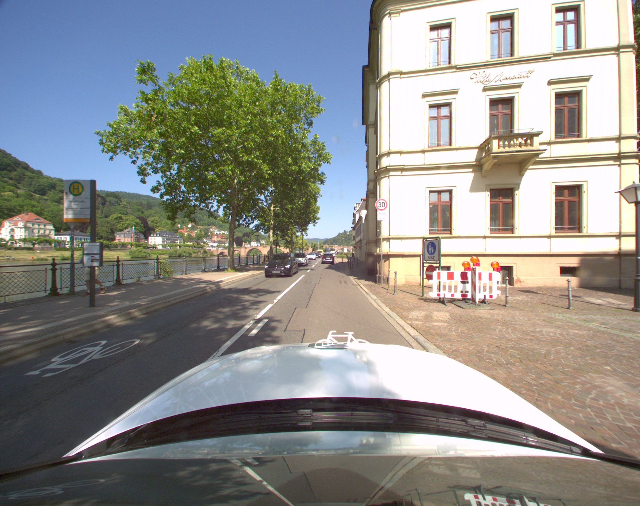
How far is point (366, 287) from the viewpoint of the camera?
11.0 metres

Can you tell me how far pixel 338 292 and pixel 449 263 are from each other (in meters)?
5.76

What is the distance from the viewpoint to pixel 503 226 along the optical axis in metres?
11.4

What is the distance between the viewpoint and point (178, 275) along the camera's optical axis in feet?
51.2

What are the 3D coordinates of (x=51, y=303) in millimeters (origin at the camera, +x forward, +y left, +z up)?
(7359, 8390, -1577)

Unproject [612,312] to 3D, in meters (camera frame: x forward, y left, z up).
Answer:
(6.53, -7.86, -1.65)

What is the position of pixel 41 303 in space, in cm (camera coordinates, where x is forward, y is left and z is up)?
(741, 875, -158)

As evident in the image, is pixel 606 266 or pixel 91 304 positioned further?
pixel 606 266

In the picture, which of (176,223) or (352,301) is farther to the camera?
(176,223)

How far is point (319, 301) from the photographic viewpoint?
25.2ft

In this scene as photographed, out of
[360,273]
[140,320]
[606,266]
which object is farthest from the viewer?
[360,273]

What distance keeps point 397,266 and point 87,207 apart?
37.5ft

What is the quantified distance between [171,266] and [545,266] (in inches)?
778

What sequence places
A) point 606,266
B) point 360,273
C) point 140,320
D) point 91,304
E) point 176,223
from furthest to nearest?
point 176,223, point 360,273, point 606,266, point 91,304, point 140,320

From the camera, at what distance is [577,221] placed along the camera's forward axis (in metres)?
10.7

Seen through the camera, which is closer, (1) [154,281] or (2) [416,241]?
(2) [416,241]

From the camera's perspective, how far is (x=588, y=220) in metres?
10.5

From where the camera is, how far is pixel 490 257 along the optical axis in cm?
1111

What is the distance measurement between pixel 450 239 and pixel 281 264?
9.77 meters

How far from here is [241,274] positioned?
16.1 m

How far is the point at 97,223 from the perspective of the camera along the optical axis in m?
6.70

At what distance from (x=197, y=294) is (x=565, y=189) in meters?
16.4

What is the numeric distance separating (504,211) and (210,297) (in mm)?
13651
